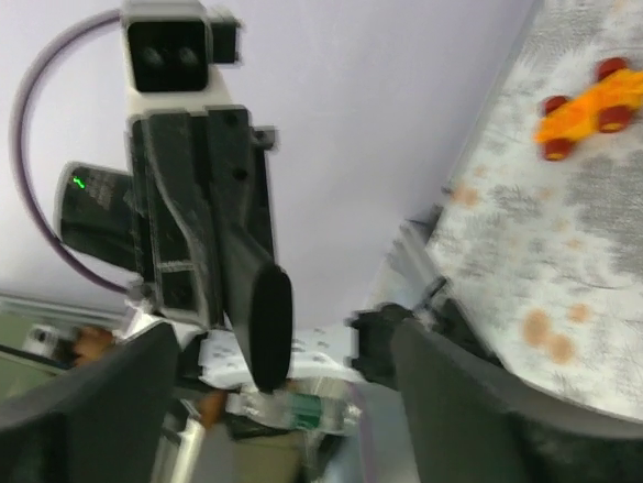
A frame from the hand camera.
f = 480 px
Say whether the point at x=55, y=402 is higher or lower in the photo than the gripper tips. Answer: lower
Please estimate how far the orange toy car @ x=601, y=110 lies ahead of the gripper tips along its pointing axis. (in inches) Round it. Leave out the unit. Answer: 11
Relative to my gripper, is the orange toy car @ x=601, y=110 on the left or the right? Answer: right
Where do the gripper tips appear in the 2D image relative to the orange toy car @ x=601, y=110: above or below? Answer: below
